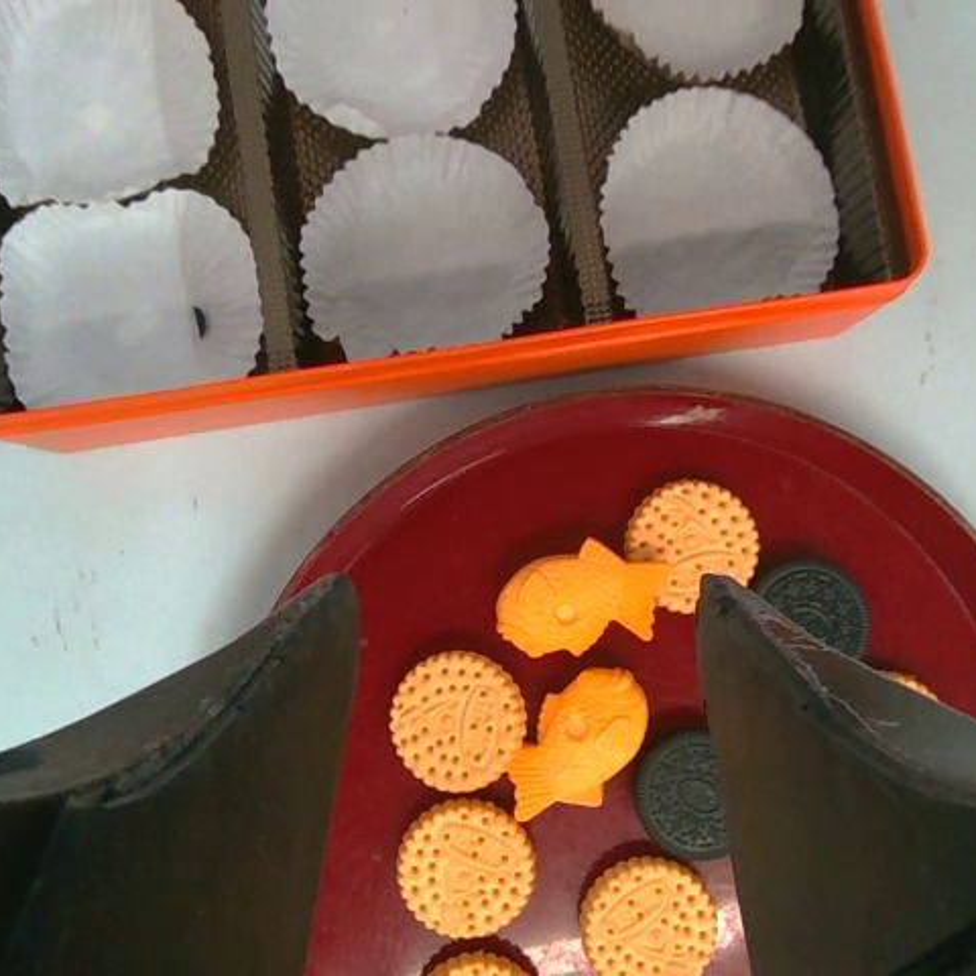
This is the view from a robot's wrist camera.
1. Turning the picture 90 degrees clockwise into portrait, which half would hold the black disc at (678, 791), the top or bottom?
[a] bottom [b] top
[a] bottom
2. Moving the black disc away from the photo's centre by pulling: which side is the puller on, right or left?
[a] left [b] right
[b] right
